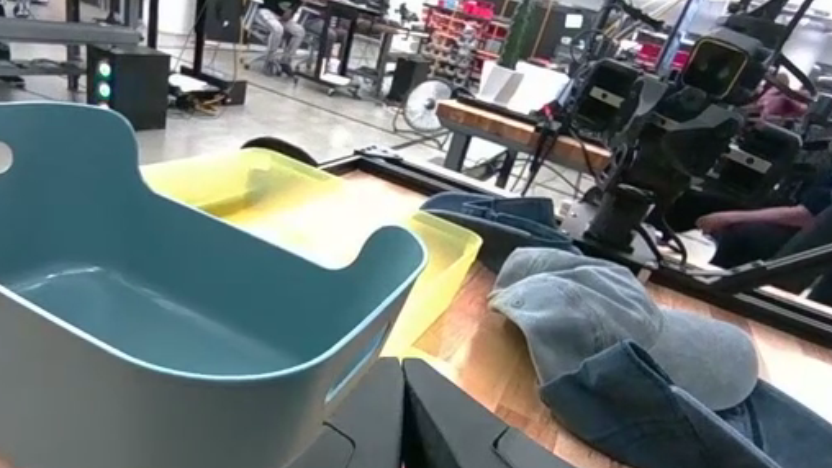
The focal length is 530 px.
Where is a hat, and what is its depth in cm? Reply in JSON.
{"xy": [575, 300], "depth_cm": 40.1}
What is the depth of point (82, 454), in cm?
19.7
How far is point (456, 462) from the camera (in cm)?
6.6
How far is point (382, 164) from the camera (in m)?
0.80
